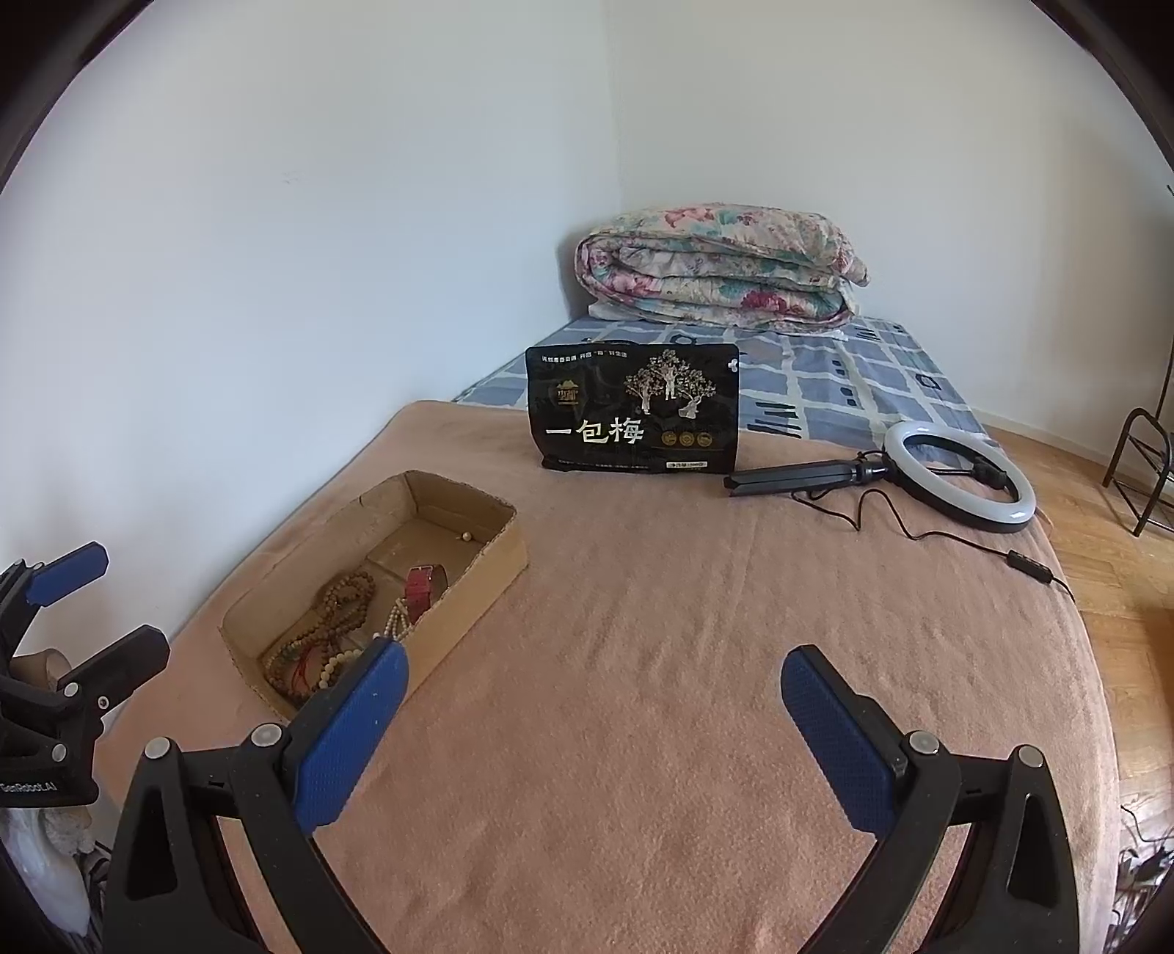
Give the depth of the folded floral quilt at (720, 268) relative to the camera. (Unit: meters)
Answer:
0.968 meters
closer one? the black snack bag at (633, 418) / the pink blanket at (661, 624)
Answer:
The pink blanket
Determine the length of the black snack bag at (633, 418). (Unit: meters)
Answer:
0.236 meters
